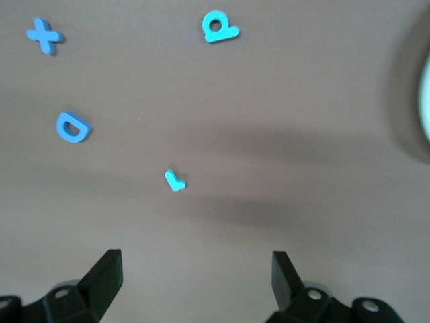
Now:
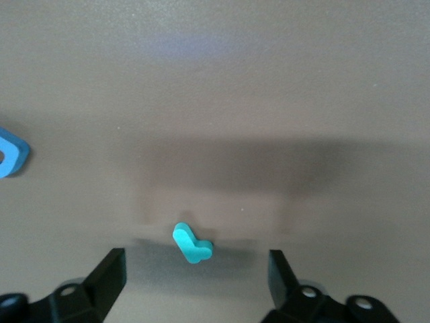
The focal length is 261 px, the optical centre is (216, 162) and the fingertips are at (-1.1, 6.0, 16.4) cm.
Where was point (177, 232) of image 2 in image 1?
[167, 174]
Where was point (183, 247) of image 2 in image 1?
[170, 182]
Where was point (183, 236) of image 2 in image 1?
[170, 176]
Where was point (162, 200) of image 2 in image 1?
[160, 157]
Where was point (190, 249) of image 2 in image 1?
[173, 183]
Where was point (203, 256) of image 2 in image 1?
[180, 187]
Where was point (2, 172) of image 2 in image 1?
[77, 139]
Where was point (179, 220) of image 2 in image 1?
[168, 168]
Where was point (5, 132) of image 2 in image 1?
[80, 118]
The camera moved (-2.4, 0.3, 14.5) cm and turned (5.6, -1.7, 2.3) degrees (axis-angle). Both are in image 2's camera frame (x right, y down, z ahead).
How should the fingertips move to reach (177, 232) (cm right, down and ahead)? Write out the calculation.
Same point in image 1: (167, 174)
Lens distortion: small
Without the rotation = (167, 174) rotated by (-5.6, 1.7, -2.3) degrees = (176, 201)
Parallax in y = 201 - 232 = -31 px
Pixels from centre = 201 - 162 = 39 px
Depth = (focal length * move down - pixels from centre * move ahead) / parallax = (261 * 0.3 - 39 * 14.5) / (-31) = (78.3 - 565.5) / (-31) = -487.2 / (-31) = 15.7 cm
Right of the camera = (x - centre x) * depth / focal length = (177 - 216) * 15.7 / 261 = -2.3 cm
Down from the camera = (y - centre y) * depth / focal length = (232 - 162) * 15.7 / 261 = 4.2 cm
Offset = (right, down, depth) - fingertips = (-2.3, 4.2, 15.7) - (-1.1, 6.0, 16.4) = (-1.2, -1.8, -0.7) cm
Between the fingers? no
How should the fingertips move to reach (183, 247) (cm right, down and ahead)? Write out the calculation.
Same point in image 1: (170, 182)
Lens distortion: small
Without the rotation = (170, 182) rotated by (-5.6, 1.7, -2.3) degrees = (179, 209)
Parallax in y = 209 - 247 = -38 px
Pixels from centre = 209 - 162 = 47 px
Depth = (focal length * move down - pixels from centre * move ahead) / parallax = (261 * 0.3 - 47 * 14.5) / (-38) = (78.3 - 681.5) / (-38) = -603.2 / (-38) = 15.9 cm
Right of the camera = (x - centre x) * depth / focal length = (183 - 216) * 15.9 / 261 = -2.0 cm
Down from the camera = (y - centre y) * depth / focal length = (247 - 162) * 15.9 / 261 = 5.2 cm
Offset = (right, down, depth) - fingertips = (-2.0, 5.2, 15.9) - (-1.1, 6.0, 16.4) = (-0.9, -0.8, -0.5) cm
Between the fingers? yes
